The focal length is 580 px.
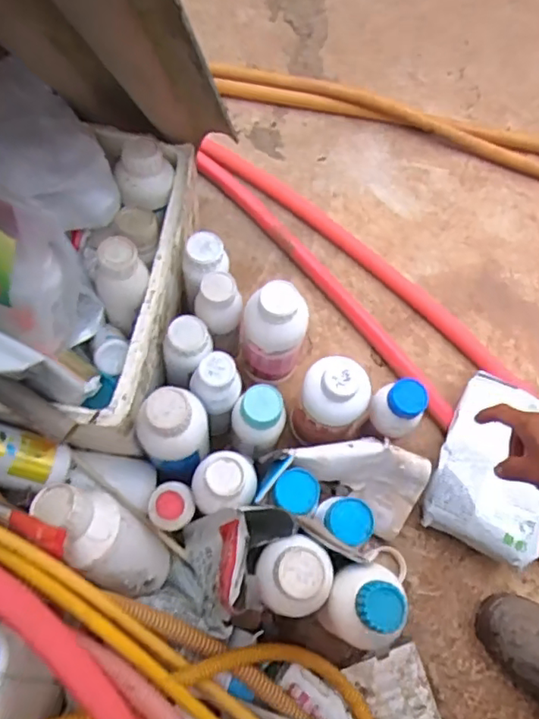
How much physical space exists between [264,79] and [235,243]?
41.0cm

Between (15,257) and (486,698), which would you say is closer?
(15,257)

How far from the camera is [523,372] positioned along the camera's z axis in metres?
0.971

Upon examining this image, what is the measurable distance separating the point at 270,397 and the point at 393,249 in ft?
1.496

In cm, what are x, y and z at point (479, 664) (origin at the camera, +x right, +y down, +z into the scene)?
(29.1, 41.9, 81.8)

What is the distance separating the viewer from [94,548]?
638 millimetres

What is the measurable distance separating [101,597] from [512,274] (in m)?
0.845

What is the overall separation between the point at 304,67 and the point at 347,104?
16.9 cm

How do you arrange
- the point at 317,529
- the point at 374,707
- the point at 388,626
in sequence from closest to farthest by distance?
1. the point at 388,626
2. the point at 317,529
3. the point at 374,707

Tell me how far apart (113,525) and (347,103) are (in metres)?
0.955

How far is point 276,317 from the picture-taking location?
75.1 cm

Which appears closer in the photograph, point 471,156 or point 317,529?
point 317,529

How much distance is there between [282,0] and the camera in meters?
1.377

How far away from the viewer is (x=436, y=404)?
0.934 metres

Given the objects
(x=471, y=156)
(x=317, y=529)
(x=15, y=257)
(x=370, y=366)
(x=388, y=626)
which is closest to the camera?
(x=15, y=257)

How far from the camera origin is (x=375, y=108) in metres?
1.170

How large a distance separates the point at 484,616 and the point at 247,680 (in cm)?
34.2

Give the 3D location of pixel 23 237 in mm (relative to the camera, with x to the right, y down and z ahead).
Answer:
(-230, -114, 537)

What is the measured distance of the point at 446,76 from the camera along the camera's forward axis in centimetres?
120.3

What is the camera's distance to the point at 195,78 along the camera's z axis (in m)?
0.667

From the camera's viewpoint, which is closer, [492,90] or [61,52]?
[61,52]

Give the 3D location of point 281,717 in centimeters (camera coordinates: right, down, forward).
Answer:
(1.5, 43.5, 72.8)

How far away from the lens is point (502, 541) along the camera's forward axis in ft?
2.673
